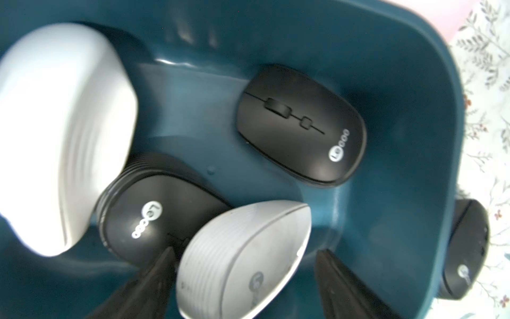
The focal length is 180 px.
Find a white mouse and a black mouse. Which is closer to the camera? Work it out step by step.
White mouse: pixel (243, 255), depth ≈ 7.9 cm
Black mouse: pixel (300, 124), depth ≈ 10.9 cm
Comparison: 7.9 < 10.9
Closer: white mouse
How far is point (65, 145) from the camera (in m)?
0.07
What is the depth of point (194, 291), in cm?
7.8
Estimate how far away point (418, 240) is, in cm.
10.4
